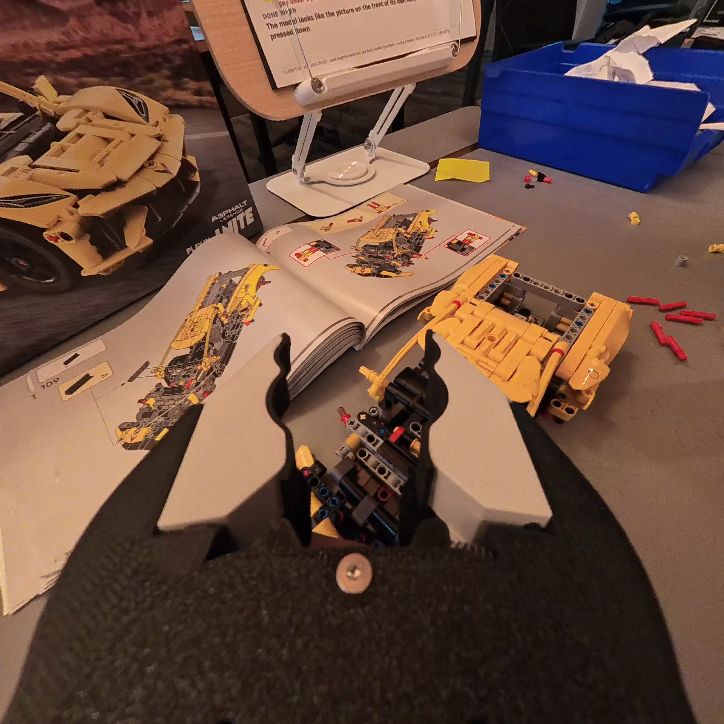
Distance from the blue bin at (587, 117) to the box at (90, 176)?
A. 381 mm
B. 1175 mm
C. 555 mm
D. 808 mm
C

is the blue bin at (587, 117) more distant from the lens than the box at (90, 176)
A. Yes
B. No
A

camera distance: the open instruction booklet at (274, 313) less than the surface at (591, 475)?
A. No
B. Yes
A

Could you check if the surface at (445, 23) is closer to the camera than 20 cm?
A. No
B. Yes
A

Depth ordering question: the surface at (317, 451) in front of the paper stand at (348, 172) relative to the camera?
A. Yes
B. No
A

